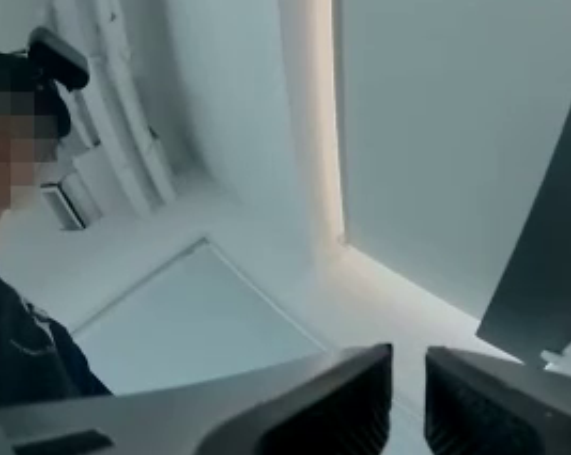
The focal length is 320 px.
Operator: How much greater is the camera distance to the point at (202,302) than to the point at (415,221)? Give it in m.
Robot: around 0.52 meters
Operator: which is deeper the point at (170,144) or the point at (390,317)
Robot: the point at (170,144)
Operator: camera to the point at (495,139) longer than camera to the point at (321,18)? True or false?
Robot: false
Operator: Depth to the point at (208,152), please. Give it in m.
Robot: around 1.92 meters
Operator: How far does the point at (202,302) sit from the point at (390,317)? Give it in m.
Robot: around 0.85 meters
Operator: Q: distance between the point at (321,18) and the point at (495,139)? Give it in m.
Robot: around 0.64 meters
